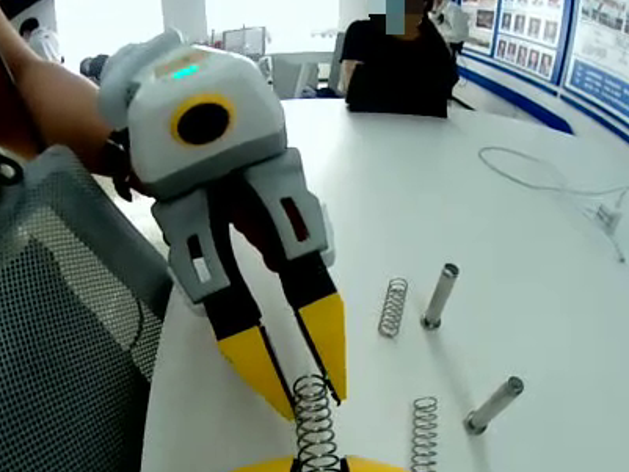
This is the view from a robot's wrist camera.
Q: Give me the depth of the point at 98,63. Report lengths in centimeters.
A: 275.0 centimetres
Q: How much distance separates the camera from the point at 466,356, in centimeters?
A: 21.6 centimetres
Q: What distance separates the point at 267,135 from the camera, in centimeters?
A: 15.6 centimetres
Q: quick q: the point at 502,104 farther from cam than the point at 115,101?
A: yep
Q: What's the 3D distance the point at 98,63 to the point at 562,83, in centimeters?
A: 451.4 centimetres
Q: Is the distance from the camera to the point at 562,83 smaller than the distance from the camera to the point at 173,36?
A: nope
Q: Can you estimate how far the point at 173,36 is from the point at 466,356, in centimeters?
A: 28.0 centimetres
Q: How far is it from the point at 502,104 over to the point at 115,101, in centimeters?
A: 381.2 centimetres
